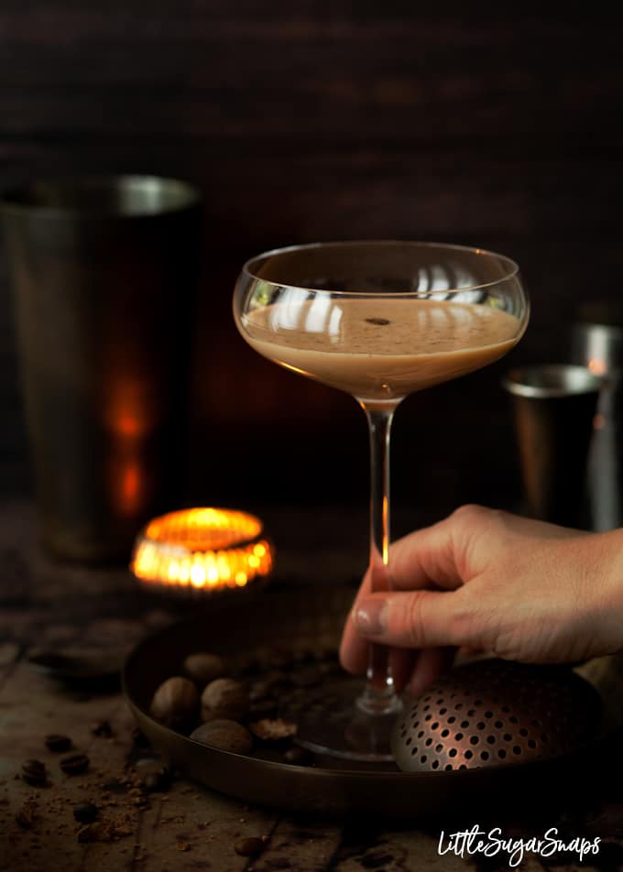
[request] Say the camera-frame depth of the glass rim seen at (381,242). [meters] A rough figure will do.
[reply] 0.71 m.
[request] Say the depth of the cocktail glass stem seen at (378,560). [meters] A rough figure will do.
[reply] 0.70 m.
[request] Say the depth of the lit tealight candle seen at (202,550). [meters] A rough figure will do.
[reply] 0.82 m.
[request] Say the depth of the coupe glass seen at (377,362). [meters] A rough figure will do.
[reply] 0.64 m.
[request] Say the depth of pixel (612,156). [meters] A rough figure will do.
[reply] 0.92 m.
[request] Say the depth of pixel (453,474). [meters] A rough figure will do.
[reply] 0.98 m.
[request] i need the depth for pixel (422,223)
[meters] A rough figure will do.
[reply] 0.94 m.
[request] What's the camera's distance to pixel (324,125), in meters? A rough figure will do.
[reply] 0.93 m.
